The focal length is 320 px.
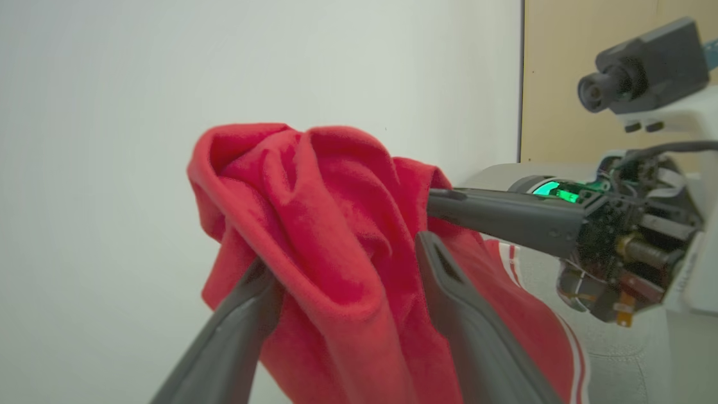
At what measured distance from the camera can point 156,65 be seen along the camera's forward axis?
0.42 metres

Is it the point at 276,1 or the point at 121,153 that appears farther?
the point at 276,1

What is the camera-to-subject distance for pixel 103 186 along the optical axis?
39.2 cm

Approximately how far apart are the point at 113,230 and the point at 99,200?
4.3 centimetres

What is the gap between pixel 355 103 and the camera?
703 mm

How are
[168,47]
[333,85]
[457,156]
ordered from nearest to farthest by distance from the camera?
1. [168,47]
2. [333,85]
3. [457,156]

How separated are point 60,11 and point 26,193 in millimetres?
214

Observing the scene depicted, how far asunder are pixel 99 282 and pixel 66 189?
126mm

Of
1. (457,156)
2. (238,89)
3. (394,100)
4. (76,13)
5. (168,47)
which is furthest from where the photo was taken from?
(457,156)

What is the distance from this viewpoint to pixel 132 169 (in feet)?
1.36

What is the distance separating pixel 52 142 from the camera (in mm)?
349

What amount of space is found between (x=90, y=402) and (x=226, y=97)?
1.544 feet

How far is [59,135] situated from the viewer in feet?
1.16

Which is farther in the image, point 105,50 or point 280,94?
point 280,94

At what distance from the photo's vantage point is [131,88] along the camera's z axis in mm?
401

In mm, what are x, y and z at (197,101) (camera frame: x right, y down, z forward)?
(-243, -152, 466)

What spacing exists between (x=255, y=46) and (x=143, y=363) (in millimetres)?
524

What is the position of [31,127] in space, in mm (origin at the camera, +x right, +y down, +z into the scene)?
(-370, -84, 334)

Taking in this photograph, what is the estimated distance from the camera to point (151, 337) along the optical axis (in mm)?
453

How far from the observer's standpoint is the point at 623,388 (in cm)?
38.1

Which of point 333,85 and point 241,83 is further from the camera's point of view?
point 333,85

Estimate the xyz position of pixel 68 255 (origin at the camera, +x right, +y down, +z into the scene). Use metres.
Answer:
(-0.357, 0.066, 0.372)

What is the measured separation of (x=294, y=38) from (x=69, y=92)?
360 mm
